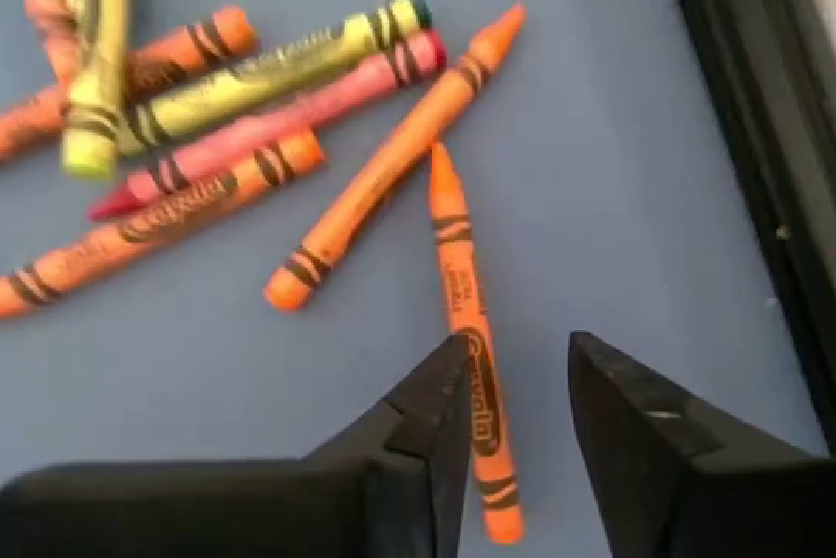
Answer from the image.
- In the photo, does the pink-red crayon at pixel (395, 68) lie right or left of the yellow crayon at pixel (95, 95)?
- right
- If the robot picked up the orange paper-wrapped crayon at pixel (195, 48), would it need to carry it left or right to reach the pink-red crayon at pixel (395, 68)?
- right
- Would the gripper's fingertips stop short of the orange paper-wrapped crayon at pixel (195, 48) on a forward move of 0.56 inches?
- yes
